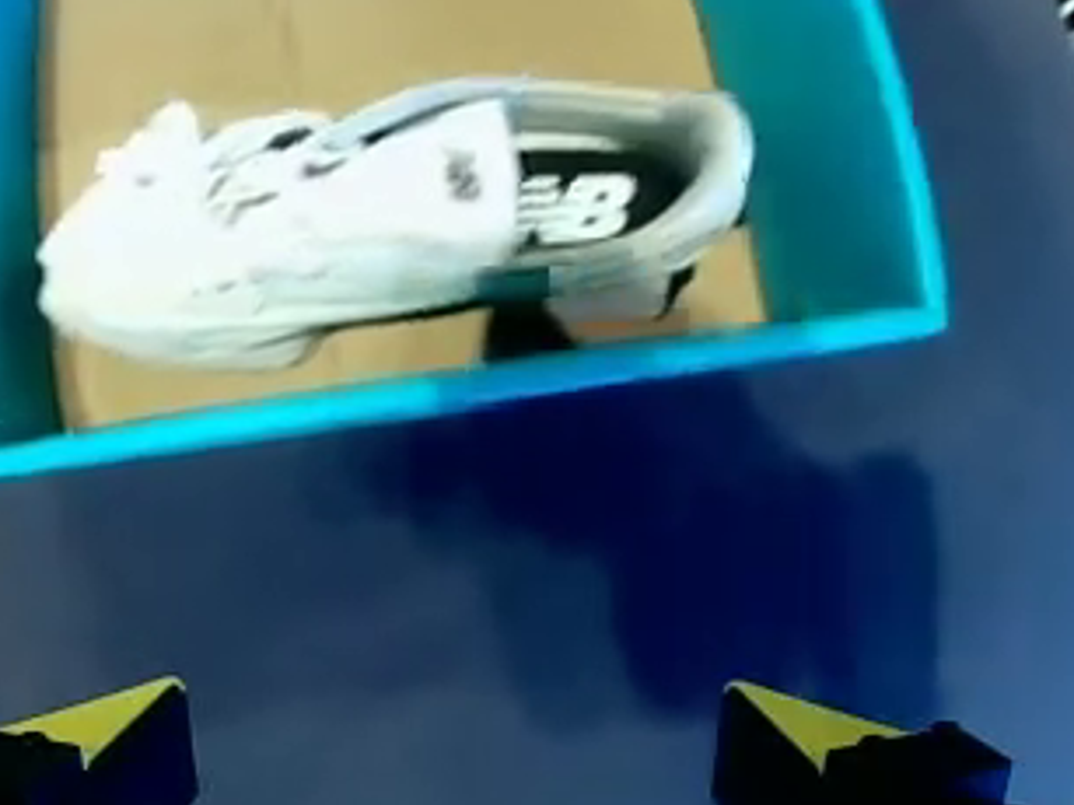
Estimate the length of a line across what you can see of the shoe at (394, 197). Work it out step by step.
True span: about 7.7 cm
Endpoints: (387, 100), (404, 317)
Span in pixels = sqrt((404 - 387)^2 + (317 - 100)^2) = 218 px
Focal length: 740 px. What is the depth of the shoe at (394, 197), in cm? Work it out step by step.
Distance from the camera = focal length * true span / span in pixels = 740 * 7.7 / 218 = 26.1 cm
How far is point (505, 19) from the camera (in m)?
0.326
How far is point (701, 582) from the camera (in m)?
0.353
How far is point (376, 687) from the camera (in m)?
0.353
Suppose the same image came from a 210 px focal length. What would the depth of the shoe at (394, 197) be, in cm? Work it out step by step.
Distance from the camera = focal length * true span / span in pixels = 210 * 7.7 / 218 = 7.4 cm
